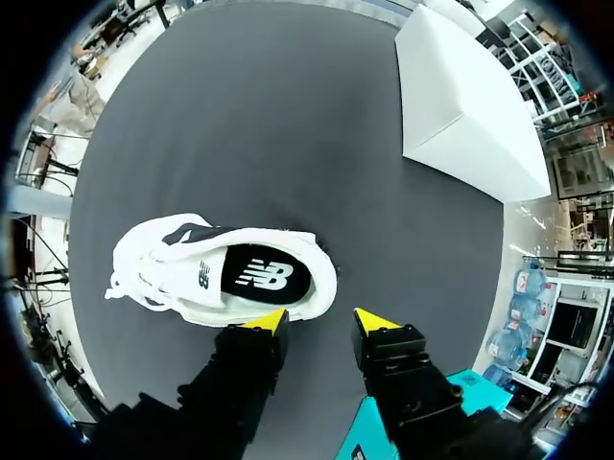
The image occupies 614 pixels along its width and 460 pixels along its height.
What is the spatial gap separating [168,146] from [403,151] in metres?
0.362

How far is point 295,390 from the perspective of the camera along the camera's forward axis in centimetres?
23.9

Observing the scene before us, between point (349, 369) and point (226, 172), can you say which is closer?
point (226, 172)

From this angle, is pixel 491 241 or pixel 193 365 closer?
pixel 193 365

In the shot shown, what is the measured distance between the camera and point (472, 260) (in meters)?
0.298

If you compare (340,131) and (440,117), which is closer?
(440,117)

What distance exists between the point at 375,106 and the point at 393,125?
0.043 meters

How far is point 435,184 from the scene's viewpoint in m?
0.284

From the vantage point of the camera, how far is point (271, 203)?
242 millimetres

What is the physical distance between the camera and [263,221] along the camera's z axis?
239mm

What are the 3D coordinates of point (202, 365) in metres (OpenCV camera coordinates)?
(-0.178, 0.195, 0.217)

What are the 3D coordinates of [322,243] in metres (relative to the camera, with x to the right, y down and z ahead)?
(0.002, 0.010, 0.251)

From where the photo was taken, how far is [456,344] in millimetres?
291

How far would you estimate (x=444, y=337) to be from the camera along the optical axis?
0.934ft

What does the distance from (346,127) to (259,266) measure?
22.3cm

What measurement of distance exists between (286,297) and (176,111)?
1.102 feet

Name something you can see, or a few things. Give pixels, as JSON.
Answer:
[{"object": "shoe", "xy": [225, 273]}]

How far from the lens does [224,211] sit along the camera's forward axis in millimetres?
232
